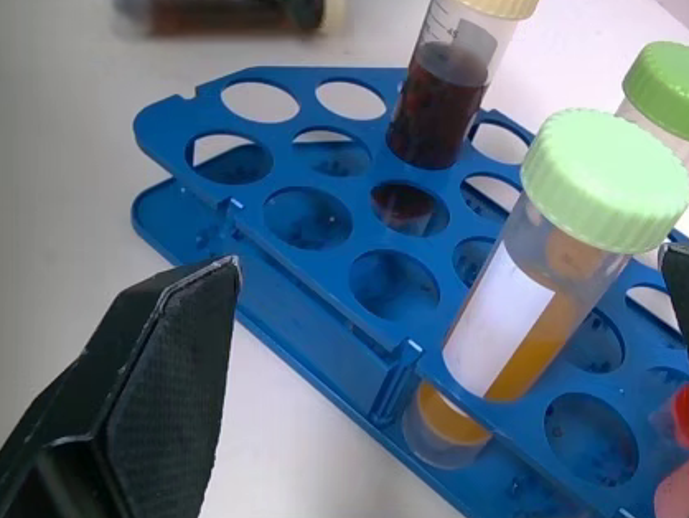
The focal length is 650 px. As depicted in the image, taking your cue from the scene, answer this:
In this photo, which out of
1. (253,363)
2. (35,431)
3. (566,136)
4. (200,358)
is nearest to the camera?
(35,431)

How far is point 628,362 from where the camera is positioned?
0.200 meters

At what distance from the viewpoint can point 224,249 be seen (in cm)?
22.3

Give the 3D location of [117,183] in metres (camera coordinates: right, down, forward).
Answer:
(-0.087, -0.029, 0.263)

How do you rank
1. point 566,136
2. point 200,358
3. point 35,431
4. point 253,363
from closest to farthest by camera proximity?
1. point 35,431
2. point 200,358
3. point 566,136
4. point 253,363

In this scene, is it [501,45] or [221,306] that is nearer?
[221,306]

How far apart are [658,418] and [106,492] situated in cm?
17.1

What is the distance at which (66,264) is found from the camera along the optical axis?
0.233 meters

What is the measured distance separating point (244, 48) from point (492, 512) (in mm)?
247

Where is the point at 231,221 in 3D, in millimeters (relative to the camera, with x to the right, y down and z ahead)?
(-35, -12, 210)

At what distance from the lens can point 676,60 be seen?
179mm

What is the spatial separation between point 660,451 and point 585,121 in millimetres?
102

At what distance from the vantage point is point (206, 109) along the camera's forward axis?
0.771ft

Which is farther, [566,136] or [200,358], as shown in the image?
[566,136]

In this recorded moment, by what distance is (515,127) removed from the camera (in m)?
0.283

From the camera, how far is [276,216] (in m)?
0.222

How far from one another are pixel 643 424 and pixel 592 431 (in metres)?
0.018

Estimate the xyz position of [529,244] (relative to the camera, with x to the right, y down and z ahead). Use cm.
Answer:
(4.0, -0.3, 14.0)

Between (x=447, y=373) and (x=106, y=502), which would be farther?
(x=447, y=373)

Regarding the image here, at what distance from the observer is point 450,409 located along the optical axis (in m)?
0.187

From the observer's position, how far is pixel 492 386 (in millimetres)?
172

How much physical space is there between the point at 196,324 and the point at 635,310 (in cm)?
19.5

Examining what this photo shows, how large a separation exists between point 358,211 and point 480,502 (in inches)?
3.96
